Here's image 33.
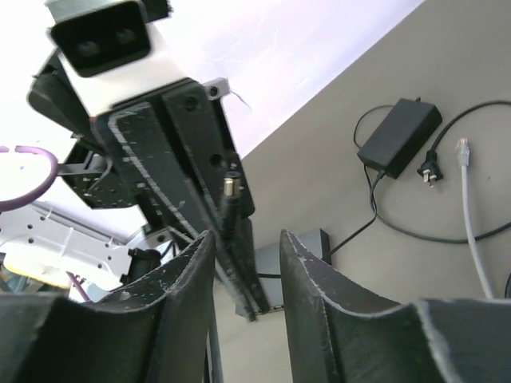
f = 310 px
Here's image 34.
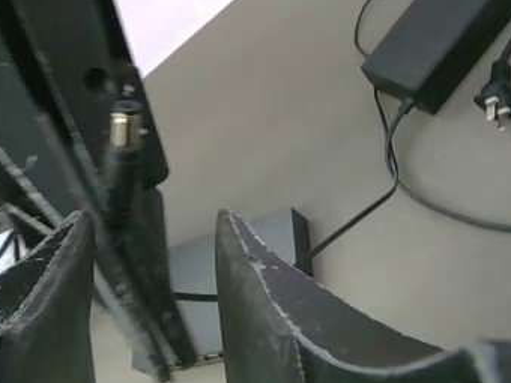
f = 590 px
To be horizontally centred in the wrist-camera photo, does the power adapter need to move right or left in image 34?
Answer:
Left.
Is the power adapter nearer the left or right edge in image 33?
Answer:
Right.
